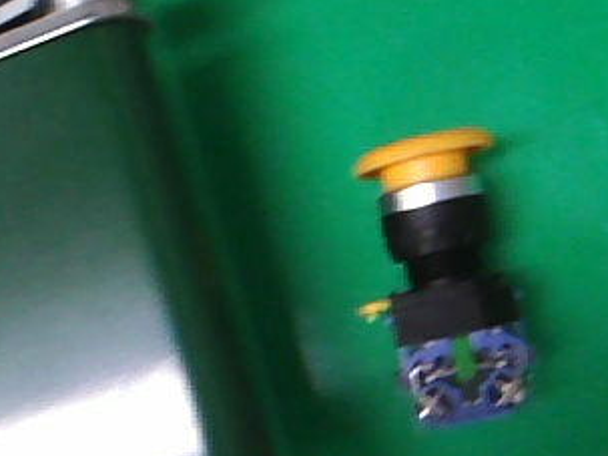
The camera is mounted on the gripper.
When you look at this photo, can you tell me which of the two, the point at (x=526, y=444) or the point at (x=129, y=219), is positioned farther away from the camera that took it?
=> the point at (x=526, y=444)
Next, the distance between the point at (x=424, y=330) and the point at (x=580, y=352).
=> 5.4 centimetres
Figure out whether the point at (x=502, y=169) or the point at (x=109, y=358) is nearer the camera.
=> the point at (x=109, y=358)
Looking at this photo, what's the depth of the point at (x=39, y=262)?
=> 23.4 centimetres
I'm wondering how far the point at (x=526, y=444) is from the point at (x=39, y=262).
=> 14.5 centimetres
Estimate the true distance between the point at (x=129, y=219) and the point at (x=502, y=169).
=> 11.7 centimetres
distance from camera to the point at (x=424, y=330)?
=> 25.9 centimetres
